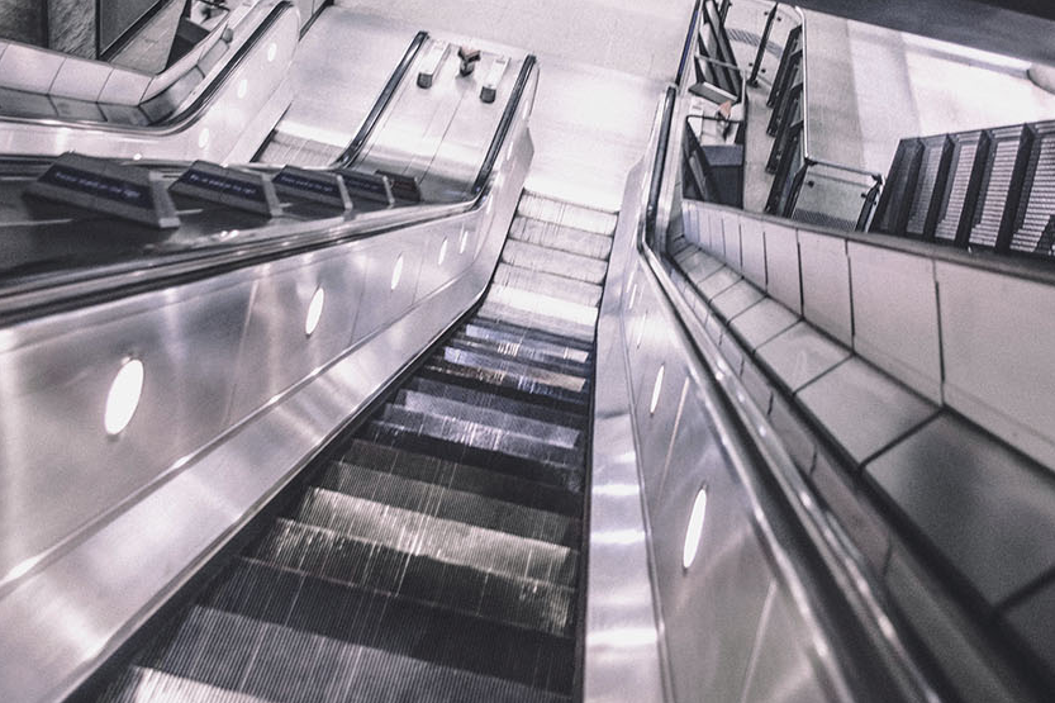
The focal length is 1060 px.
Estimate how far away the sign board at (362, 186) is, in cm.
733.2
